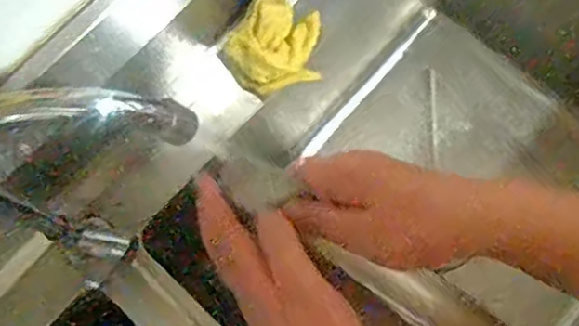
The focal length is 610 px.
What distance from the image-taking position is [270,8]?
59.0 centimetres

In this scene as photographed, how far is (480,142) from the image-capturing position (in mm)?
820

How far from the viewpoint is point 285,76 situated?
58.3 centimetres

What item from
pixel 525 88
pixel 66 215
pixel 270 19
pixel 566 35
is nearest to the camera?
pixel 66 215

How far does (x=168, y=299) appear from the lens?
0.558 metres

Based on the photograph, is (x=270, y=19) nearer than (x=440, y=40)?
Yes

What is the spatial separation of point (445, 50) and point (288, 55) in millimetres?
316

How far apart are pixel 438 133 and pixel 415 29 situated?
15.0 cm

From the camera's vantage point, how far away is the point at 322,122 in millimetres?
825

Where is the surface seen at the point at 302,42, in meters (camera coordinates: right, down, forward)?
(0.013, -0.120, 0.596)

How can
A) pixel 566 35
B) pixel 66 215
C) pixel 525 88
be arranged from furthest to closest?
pixel 525 88 > pixel 566 35 > pixel 66 215

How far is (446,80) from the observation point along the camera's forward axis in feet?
2.688

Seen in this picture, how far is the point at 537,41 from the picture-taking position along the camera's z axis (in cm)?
70.6

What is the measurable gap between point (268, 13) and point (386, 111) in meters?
0.292

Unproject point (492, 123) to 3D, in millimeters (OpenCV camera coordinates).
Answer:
(277, -55, 818)

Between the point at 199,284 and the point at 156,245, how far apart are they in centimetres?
5.4

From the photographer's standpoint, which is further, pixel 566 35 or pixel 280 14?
pixel 566 35

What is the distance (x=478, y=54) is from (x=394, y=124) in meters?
0.150

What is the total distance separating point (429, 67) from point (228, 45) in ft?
1.133

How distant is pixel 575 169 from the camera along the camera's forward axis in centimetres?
76.2

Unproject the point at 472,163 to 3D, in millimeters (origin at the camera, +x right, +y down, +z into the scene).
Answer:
(251, 0, 821)

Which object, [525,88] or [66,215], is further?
[525,88]

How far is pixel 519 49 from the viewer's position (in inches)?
28.65
